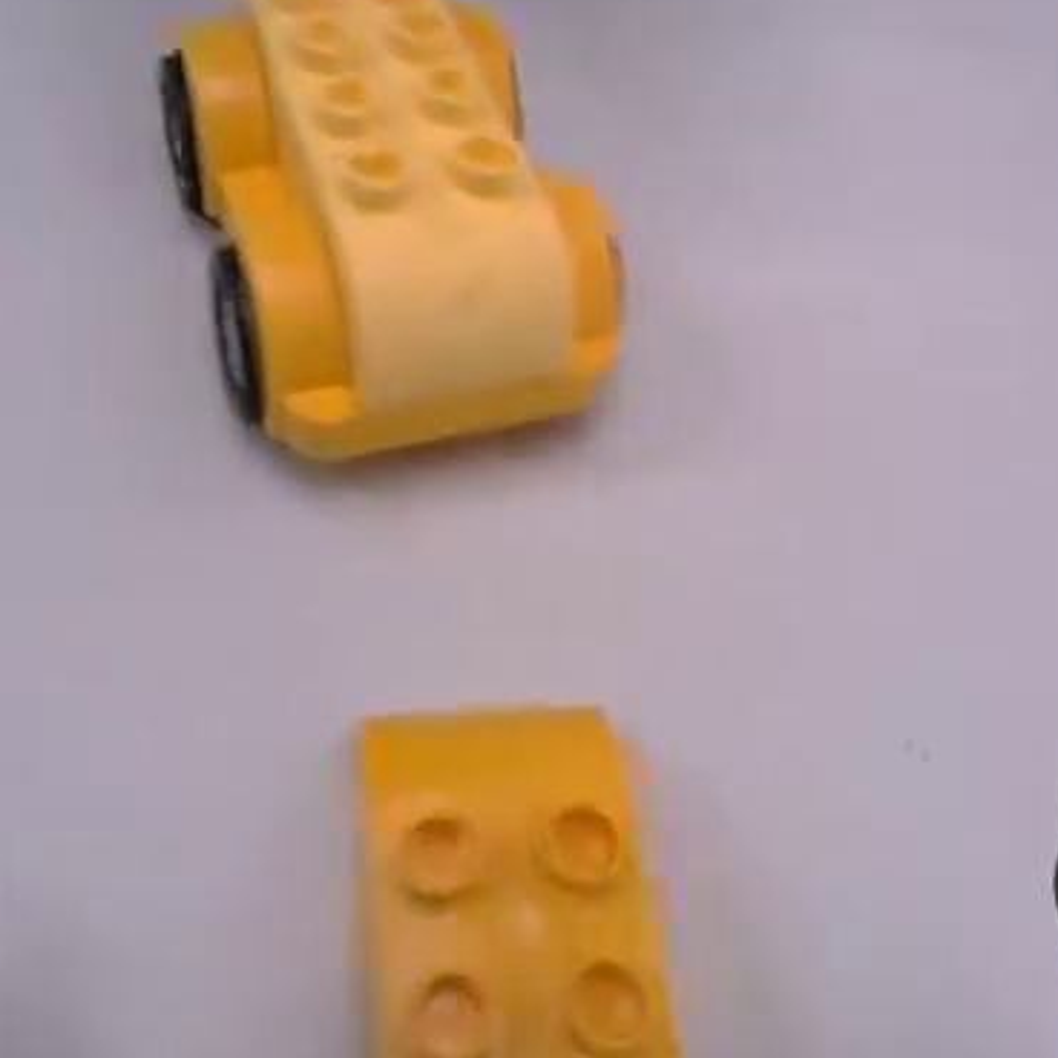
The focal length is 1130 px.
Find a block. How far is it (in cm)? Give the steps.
Position in the image: (518, 944)
Opposite edges: (354, 917), (655, 904)
Size in pixels = √((655 − 354)² + (917 − 904)²) = 301 px
Physical size ≈ 3.4 cm
Distance = focal length × physical size / size in pixels = 1130 × 3.4 / 301 = 12.8 cm
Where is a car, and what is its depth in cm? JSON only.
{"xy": [426, 274], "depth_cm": 16.1}
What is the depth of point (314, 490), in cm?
18.1
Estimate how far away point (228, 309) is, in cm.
17.1
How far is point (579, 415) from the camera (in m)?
0.20
